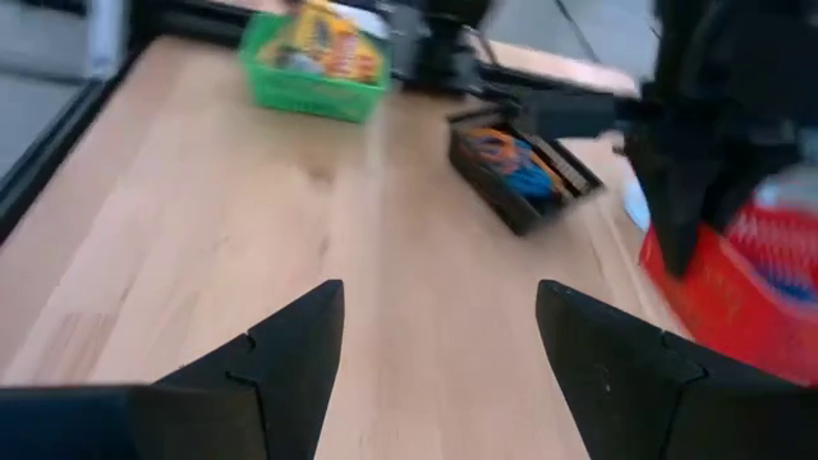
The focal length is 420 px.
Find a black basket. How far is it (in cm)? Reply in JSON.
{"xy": [524, 212], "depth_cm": 41.0}
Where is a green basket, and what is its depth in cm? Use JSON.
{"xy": [288, 90], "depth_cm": 44.8}
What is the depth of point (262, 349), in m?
0.067
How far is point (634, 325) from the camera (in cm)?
7.9
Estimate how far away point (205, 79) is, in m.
0.473
